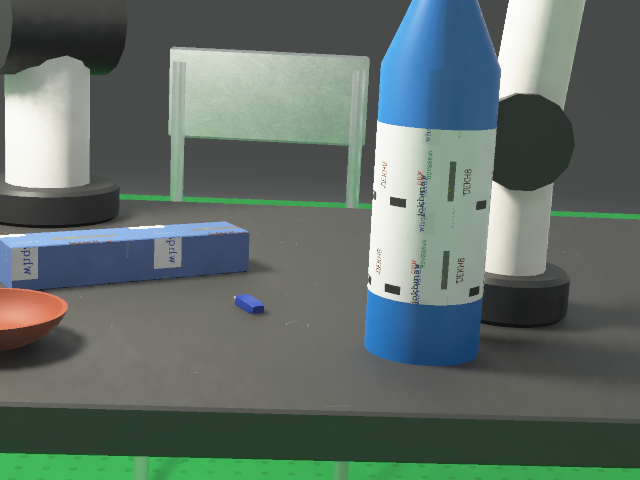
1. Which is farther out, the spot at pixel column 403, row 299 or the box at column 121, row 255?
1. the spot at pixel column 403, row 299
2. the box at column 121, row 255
2
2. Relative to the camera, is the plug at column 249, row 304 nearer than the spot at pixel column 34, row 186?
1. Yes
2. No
1
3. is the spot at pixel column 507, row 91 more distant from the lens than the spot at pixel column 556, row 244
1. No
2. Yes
1
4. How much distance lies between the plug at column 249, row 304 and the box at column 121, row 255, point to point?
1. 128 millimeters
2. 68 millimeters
1
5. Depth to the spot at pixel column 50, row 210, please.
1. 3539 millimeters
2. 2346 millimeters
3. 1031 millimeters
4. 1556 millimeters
3
